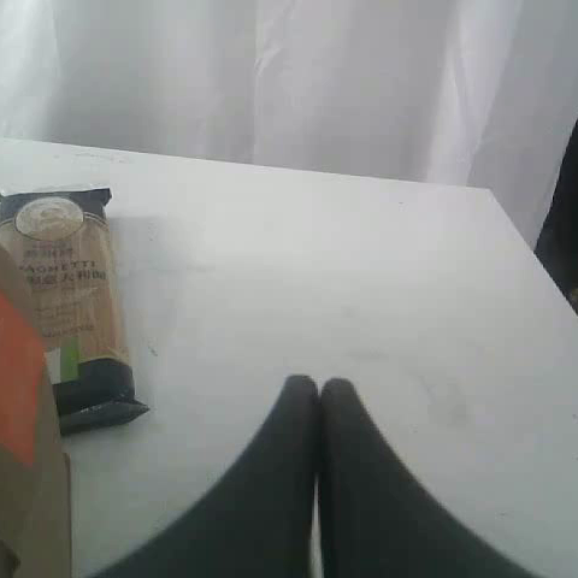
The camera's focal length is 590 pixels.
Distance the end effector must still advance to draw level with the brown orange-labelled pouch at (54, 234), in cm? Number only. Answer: 34.9
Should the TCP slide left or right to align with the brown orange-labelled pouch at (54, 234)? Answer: left
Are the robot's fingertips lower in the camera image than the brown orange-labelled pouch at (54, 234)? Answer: yes
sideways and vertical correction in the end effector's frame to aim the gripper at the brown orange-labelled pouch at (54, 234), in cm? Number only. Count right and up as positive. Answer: [-20.4, -7.0]
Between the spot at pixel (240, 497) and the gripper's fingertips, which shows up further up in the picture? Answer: the gripper's fingertips
